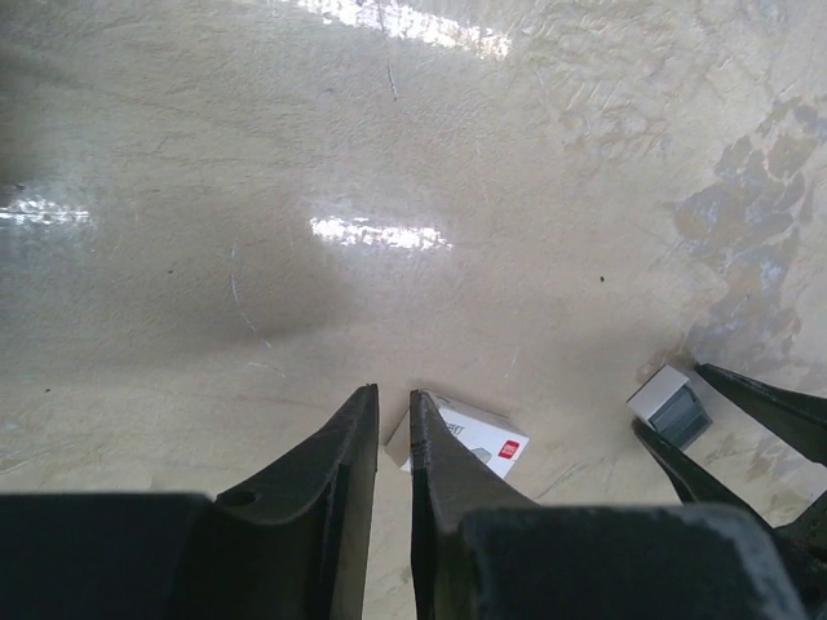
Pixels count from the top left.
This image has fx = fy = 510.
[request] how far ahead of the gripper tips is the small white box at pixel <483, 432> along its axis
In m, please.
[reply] 0.020 m
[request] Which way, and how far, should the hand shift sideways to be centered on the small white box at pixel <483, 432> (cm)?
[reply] right: 3.4 cm
